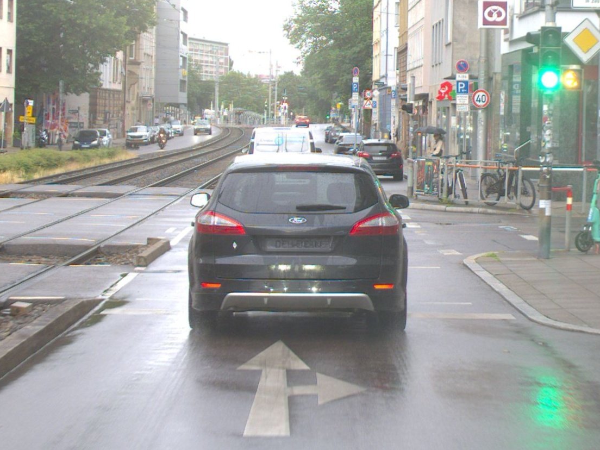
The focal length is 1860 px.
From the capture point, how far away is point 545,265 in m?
23.0

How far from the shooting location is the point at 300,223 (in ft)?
46.5

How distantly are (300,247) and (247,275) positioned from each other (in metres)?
0.47

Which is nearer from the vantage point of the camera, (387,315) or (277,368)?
(277,368)

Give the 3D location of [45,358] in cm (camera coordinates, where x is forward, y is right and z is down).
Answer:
(1343, -182, 95)

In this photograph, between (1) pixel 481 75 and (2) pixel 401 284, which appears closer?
(2) pixel 401 284

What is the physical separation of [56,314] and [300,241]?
3.16 m

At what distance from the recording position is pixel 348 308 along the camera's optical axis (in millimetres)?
14269

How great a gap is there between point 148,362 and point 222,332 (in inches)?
46.9

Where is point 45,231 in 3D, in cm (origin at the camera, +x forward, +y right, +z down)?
(3057, -417, 11)

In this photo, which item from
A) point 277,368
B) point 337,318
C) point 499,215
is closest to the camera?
point 277,368

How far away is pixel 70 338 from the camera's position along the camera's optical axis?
48.4 feet

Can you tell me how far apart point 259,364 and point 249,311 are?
1.50ft

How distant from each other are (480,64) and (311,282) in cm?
4529

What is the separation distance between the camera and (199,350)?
1420 centimetres

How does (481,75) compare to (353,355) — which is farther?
(481,75)

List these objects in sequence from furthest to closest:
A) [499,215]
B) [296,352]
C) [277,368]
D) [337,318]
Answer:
1. [499,215]
2. [337,318]
3. [296,352]
4. [277,368]

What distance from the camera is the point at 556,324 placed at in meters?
16.0

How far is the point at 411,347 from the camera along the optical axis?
14515 mm

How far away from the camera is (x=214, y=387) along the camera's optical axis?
11982 mm

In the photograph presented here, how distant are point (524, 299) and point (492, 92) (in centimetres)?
4067

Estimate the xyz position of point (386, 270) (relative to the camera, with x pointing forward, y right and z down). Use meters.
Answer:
(14.23, 0.66, 0.35)

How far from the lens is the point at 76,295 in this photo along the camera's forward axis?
1858 centimetres
